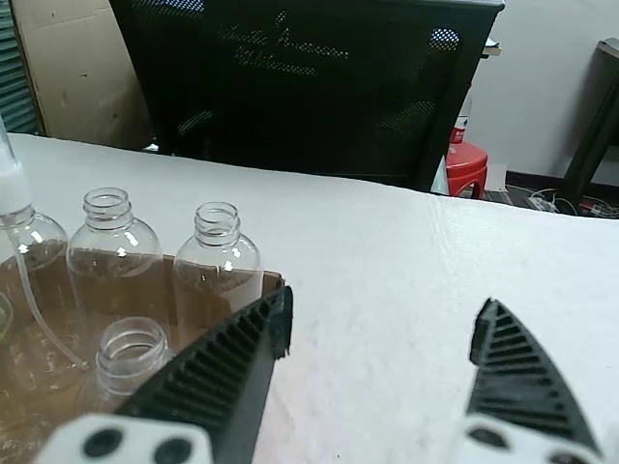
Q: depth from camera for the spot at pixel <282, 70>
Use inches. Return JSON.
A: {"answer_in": 20.7}
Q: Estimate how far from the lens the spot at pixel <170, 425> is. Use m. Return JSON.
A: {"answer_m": 0.076}
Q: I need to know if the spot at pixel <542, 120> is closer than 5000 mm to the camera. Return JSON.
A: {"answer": true}
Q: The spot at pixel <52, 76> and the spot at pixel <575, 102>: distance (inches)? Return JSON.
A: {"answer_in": 77.8}
